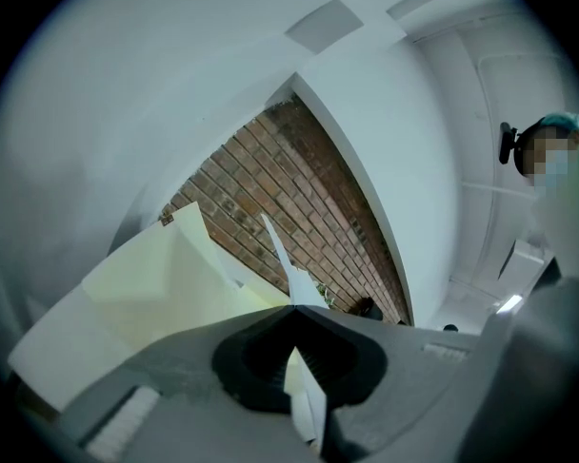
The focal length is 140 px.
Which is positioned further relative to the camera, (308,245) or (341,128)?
(308,245)

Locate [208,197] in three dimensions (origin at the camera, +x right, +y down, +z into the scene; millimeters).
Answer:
(-312, -132, 502)

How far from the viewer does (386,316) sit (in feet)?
4.25

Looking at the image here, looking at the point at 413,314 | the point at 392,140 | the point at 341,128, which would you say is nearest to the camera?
the point at 341,128

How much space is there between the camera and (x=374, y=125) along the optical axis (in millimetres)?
483

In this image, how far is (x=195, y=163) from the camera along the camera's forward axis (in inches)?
17.19

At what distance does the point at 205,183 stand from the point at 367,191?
0.72 metres

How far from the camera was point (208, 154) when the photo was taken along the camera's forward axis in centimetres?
45.4

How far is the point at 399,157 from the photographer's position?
56.8 centimetres

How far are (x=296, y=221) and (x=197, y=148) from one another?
47.8 cm

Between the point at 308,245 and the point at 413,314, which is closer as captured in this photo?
the point at 308,245

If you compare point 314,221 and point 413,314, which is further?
point 413,314

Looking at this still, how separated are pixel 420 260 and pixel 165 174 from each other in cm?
161.2

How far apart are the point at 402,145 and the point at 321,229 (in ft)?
2.01

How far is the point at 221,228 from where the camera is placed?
1.799 feet

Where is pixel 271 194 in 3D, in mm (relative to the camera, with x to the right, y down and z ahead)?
(-73, -155, 583)

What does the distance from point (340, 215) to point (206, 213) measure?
0.63m

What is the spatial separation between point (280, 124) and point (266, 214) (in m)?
0.39

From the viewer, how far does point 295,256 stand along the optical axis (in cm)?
69.7

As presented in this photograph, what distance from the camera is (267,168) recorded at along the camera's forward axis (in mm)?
550

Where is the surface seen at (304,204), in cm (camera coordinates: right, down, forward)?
(6.7, -12.1, 64.4)

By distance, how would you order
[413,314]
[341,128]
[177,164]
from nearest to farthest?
[177,164] < [341,128] < [413,314]

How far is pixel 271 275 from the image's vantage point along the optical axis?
67.8 centimetres
